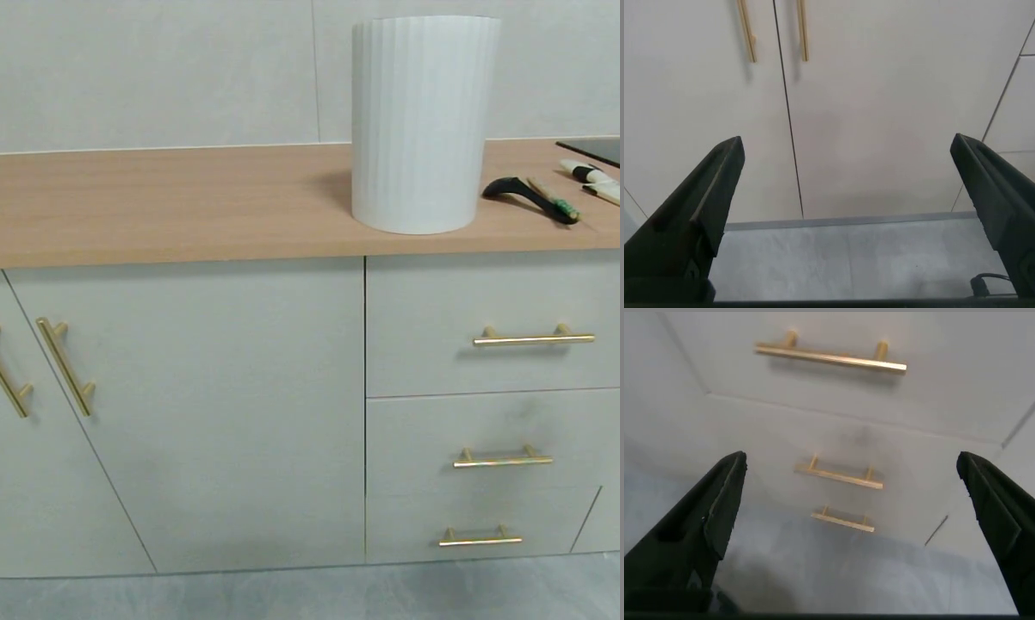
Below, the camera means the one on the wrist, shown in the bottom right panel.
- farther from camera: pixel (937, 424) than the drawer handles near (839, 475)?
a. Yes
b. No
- b
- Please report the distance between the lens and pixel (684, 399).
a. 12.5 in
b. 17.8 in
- b
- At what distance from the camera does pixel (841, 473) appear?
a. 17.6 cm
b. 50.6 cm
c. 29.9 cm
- b
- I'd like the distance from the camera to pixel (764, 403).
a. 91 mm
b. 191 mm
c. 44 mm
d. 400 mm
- d
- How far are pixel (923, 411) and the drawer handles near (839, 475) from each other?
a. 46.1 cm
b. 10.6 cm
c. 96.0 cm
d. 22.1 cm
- d
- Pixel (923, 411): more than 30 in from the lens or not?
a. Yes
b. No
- b
